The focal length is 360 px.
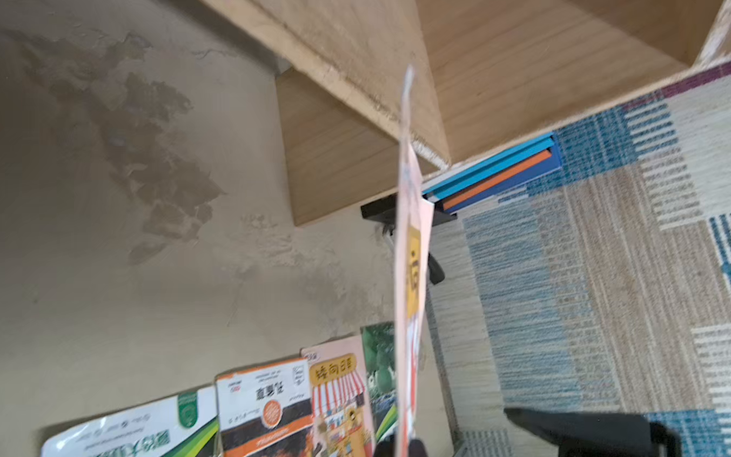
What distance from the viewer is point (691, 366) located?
525 millimetres

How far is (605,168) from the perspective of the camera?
62.1cm

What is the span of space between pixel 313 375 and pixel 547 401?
1.576 ft

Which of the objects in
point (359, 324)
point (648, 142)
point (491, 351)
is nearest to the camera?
point (359, 324)

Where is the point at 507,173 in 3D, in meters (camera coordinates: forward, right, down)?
(0.604, 0.244, -0.088)

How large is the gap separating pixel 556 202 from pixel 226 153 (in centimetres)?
57.1

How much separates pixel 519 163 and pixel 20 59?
572mm

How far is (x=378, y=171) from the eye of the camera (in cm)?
41.8

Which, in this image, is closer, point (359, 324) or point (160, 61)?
point (160, 61)

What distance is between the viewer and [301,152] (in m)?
0.488

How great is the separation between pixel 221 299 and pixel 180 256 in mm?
52

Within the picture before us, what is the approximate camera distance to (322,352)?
17.68 inches

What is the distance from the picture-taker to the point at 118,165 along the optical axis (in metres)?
0.323

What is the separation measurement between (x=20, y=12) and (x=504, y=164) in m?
0.546

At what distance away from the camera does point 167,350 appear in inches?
12.13

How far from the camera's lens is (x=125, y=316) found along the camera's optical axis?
29.2cm

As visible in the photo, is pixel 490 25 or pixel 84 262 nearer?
pixel 84 262

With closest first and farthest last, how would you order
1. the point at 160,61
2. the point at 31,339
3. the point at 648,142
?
the point at 31,339 < the point at 160,61 < the point at 648,142

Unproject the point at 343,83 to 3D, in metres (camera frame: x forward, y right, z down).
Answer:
(0.213, -0.011, -0.076)

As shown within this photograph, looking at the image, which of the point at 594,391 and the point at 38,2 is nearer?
the point at 38,2

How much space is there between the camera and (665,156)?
57.2 cm

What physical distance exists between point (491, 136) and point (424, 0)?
172 millimetres

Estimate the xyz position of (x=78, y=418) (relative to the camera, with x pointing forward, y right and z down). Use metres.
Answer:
(0.251, -0.185, 0.118)
